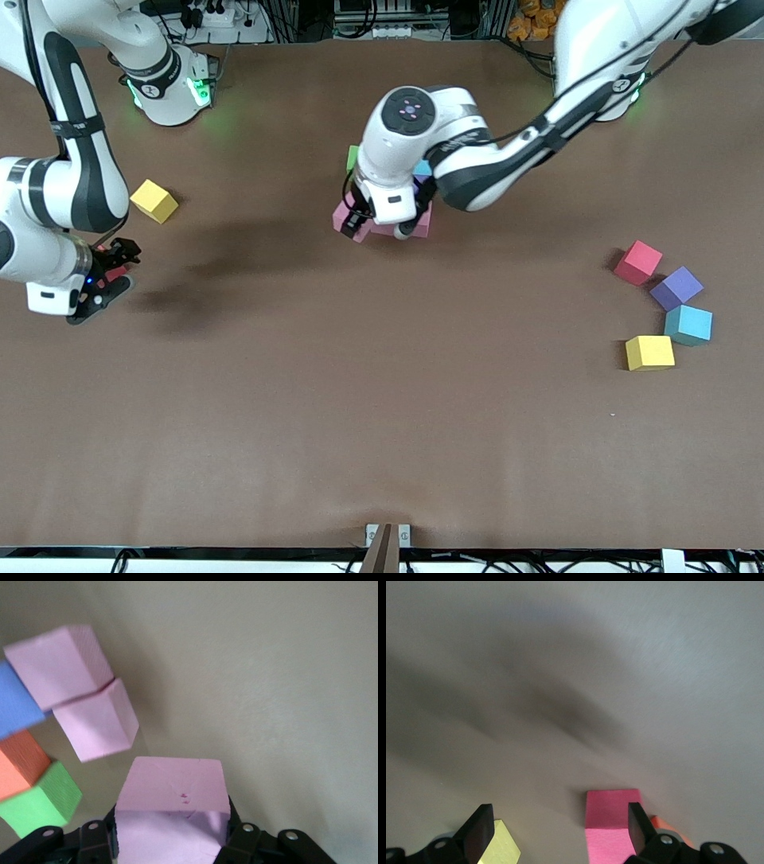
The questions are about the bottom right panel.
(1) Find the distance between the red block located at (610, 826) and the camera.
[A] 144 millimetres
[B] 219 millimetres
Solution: [B] 219 millimetres
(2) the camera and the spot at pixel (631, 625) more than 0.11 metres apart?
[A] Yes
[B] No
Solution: [A] Yes
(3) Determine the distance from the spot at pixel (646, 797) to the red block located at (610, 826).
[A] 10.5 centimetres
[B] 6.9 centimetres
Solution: [B] 6.9 centimetres
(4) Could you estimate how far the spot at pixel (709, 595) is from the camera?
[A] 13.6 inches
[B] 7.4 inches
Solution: [B] 7.4 inches
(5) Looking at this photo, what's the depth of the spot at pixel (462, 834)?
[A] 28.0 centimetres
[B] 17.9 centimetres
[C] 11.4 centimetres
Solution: [C] 11.4 centimetres
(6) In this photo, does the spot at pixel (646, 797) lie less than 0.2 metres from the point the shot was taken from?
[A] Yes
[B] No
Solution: [B] No
